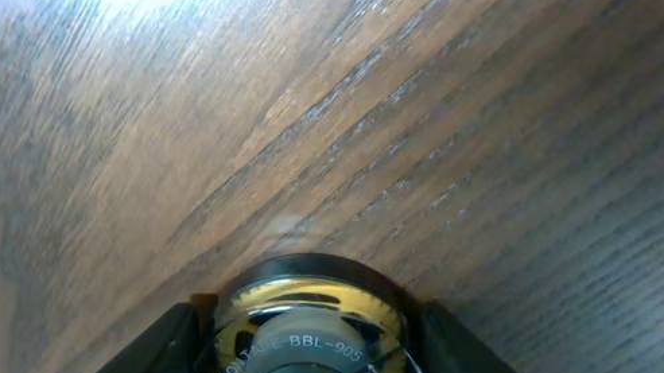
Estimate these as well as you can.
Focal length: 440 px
camera-to-point at (271, 255) distance: 9.3 cm.
depth to the point at (560, 111): 7.9 cm.
sensor-to-point at (76, 65) distance: 7.6 cm.
the point at (468, 204) camera depth: 8.7 cm.
the point at (321, 234) camera depth: 9.0 cm.
the point at (190, 267) range from camera: 9.4 cm.
the point at (358, 287) depth value: 8.4 cm.
3D distance between the point at (271, 255) and the point at (468, 204): 4.1 cm.
